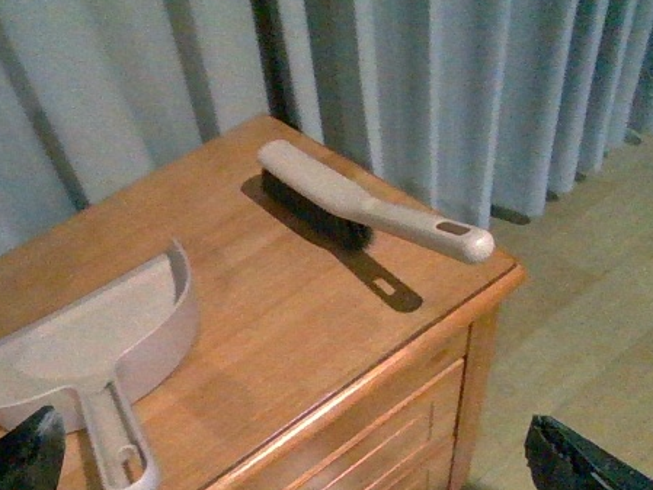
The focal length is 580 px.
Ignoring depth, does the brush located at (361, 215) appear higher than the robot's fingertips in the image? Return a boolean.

true

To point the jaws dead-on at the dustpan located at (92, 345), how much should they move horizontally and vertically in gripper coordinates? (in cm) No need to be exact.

left: 14 centimeters, then down: 22 centimeters

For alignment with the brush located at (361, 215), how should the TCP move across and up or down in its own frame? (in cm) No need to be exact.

right: 9 centimeters, then down: 10 centimeters

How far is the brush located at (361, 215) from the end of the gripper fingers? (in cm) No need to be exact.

38 centimeters

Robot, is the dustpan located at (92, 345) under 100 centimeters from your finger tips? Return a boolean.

true

